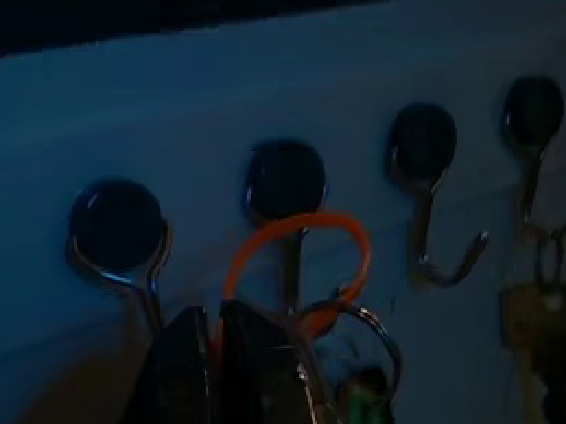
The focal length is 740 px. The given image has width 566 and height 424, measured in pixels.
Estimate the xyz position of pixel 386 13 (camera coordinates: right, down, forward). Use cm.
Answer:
(2.2, -4.3, 16.9)

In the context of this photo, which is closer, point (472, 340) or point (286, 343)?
point (286, 343)

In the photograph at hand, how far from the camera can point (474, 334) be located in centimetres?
19.3

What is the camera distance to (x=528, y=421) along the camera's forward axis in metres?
0.208

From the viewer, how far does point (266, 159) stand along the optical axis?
0.146 meters

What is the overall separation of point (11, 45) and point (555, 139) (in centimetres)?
14.4

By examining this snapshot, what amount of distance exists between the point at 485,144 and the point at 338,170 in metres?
0.048

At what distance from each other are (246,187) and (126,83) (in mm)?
31

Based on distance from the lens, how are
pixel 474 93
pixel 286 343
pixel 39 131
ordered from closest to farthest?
pixel 286 343 → pixel 39 131 → pixel 474 93

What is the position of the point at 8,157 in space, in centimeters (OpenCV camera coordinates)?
(-4.4, -0.9, 11.6)

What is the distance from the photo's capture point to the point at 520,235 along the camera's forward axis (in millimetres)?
199

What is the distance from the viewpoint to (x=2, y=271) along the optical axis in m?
0.114

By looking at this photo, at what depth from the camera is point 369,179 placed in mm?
165

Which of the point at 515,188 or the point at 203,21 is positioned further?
the point at 515,188

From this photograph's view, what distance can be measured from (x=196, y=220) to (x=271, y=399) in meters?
0.061

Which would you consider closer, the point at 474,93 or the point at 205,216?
the point at 205,216

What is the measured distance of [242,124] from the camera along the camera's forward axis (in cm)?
14.4

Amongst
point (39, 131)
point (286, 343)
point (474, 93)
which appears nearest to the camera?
point (286, 343)

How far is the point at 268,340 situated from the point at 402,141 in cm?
8.7

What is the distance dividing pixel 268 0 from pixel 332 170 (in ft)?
0.120

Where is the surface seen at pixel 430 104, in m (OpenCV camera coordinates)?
(0.033, -0.024, 0.176)

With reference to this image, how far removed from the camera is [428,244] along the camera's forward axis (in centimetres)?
17.9

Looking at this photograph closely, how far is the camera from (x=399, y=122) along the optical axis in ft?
0.555
